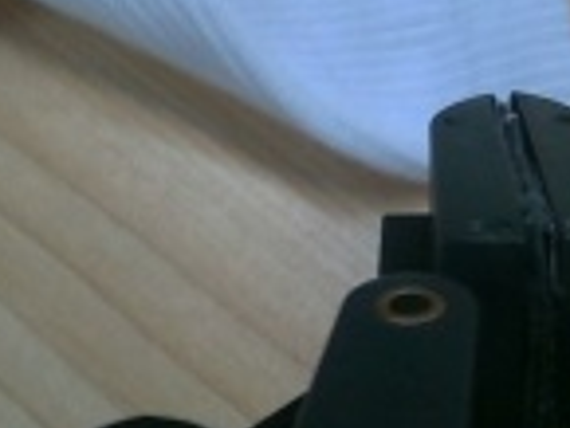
- Camera distance of the spot at (x=426, y=37)? Tell me briefly.
- 14.1 cm or so.
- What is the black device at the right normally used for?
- Gripping and picking up objects.
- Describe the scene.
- A black gripper reaches in from the lower right over a light wood-grain surface. A pale, finely ribbed item that looks like fabric lies across the top, casting a soft shadow on the surface.
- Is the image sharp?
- No, it's blurry and low resolution.
